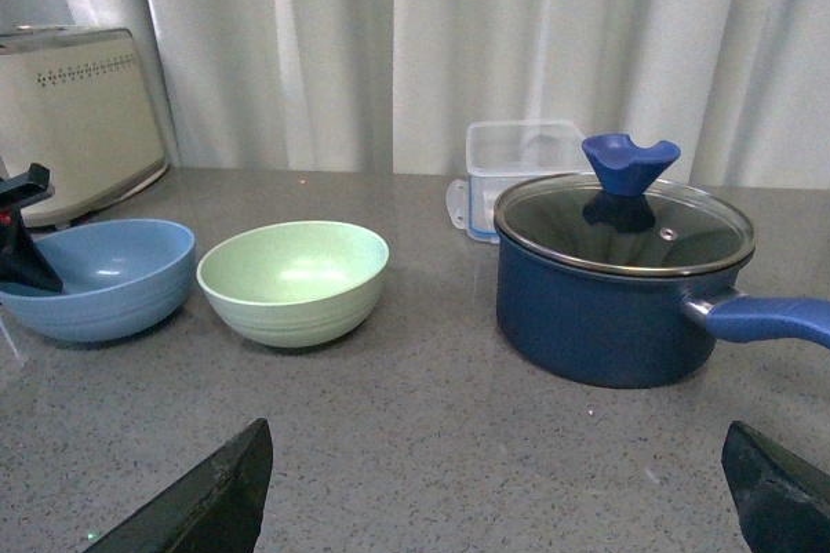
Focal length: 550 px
Prompt: Which direction word would mislead someone about where the blue handle at pixel (800,326) is relative to the blue knob at pixel (630,160), right or left?
Response: left

Prompt: Which way, left or right, is the wrong direction to pan the camera to centre the blue knob at pixel (630,160)?
Response: left

Prompt: To get the dark blue pot at pixel (621,305) centred in the shot as soon as possible, should the camera turn left or right?
Response: right

